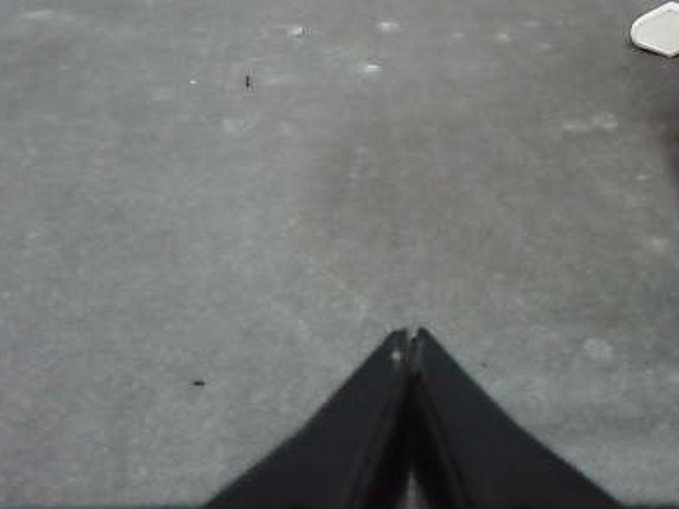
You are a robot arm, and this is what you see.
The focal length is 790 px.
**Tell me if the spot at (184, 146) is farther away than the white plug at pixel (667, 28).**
no

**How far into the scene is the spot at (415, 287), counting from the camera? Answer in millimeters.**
about 319 mm

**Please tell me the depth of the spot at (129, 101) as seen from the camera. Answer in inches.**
about 18.2 in

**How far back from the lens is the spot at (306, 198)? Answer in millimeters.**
about 374 mm

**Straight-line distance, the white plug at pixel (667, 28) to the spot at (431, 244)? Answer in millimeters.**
about 261 mm

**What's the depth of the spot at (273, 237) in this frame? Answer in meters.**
about 0.351 m

